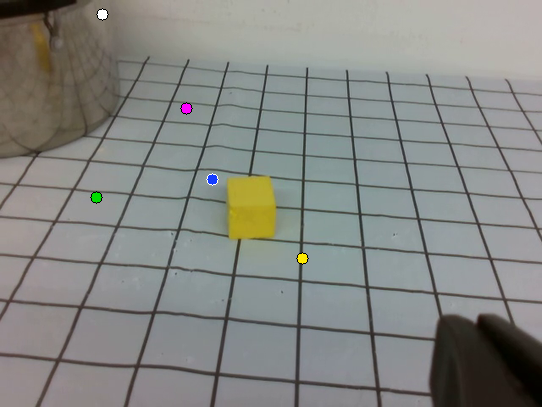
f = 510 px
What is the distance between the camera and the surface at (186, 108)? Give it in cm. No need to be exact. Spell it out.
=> fifty-seven centimetres
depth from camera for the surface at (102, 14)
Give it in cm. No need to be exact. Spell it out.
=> fifty centimetres
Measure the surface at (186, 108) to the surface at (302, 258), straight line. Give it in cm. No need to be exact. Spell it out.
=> twenty-five centimetres
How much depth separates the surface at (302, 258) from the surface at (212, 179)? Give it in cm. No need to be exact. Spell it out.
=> seven centimetres
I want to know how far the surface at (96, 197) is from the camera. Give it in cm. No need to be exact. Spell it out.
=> forty-five centimetres
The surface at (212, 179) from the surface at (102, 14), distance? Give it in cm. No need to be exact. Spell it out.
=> twenty centimetres
